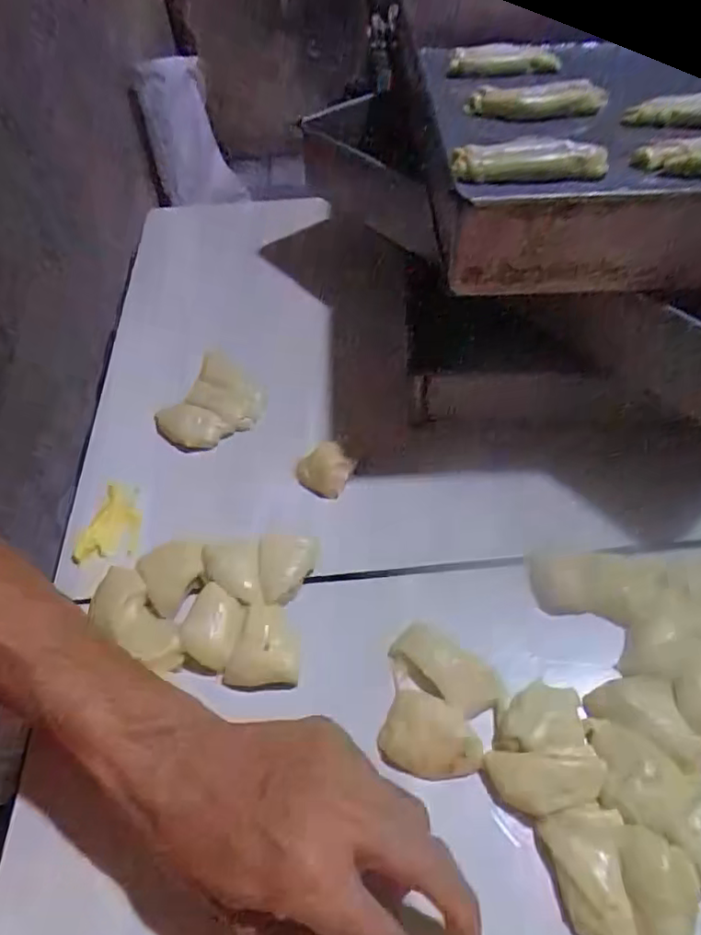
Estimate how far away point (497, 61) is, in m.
0.585
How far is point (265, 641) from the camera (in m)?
0.334
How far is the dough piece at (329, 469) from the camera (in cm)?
42.3
